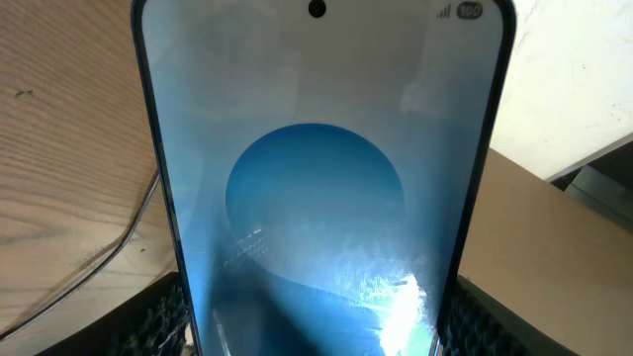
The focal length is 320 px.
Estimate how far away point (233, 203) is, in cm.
8.1
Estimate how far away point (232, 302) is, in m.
0.09
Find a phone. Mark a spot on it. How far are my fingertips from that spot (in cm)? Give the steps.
Where the fingertips would meet: pixel (315, 292), depth ~ 9.5 cm
Phone: pixel (321, 99), depth ~ 7.2 cm
Ahead = object depth - fingertip depth = 7.2 - 9.5 = -2.3 cm
Right of the fingertips ~ 0.2 cm
Down from the fingertips ~ -5.1 cm
Distance = sqrt(ahead**2 + right**2 + down**2) = sqrt((-2.3)**2 + 0.2**2 + (-5.1)**2) = 5.6 cm
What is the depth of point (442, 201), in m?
0.08
